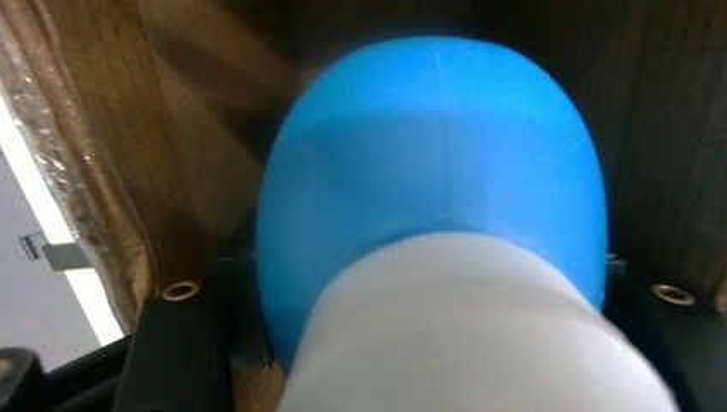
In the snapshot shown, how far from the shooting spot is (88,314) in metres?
0.294

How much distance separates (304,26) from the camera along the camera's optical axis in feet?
0.615

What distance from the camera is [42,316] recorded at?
12.48 inches

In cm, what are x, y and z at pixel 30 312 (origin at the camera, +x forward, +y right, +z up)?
(31.7, -28.5, -9.1)

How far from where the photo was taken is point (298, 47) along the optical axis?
0.187m

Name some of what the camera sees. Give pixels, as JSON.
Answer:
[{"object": "blue-and-white bottle", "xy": [429, 207]}]

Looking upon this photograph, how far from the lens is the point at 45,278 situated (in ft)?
0.987

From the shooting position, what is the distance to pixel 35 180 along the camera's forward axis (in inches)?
9.93

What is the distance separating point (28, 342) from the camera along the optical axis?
1.084ft

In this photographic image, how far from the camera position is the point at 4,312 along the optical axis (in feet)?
1.037

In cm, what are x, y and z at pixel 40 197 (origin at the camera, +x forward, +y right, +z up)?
(25.7, -22.3, 0.6)
